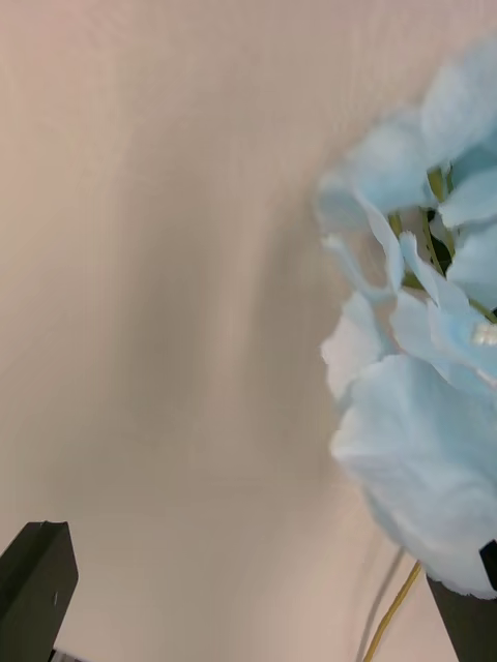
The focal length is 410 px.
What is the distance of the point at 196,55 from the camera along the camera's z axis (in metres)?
0.16

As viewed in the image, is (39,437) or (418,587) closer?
(418,587)

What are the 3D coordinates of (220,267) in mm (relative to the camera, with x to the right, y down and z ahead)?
(-10, -29, 180)

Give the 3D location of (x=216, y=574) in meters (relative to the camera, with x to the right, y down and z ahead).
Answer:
(-0.015, 0.134, 0.224)

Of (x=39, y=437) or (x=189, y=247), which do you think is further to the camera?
(x=39, y=437)

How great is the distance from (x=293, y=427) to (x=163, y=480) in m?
0.08

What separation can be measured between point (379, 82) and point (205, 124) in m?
0.07

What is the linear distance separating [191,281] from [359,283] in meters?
0.07

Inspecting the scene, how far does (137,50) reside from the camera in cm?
16.6

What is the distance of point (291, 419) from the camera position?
189mm

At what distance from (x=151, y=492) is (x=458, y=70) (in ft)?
0.72

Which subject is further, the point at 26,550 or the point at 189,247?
the point at 189,247

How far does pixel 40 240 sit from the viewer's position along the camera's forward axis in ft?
0.65

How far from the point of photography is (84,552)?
0.25 m

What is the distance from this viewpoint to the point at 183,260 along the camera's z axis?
0.18m

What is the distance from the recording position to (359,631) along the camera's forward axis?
8.25 inches

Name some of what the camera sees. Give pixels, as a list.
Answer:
- bloom (435,363)

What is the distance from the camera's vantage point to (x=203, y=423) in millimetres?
202
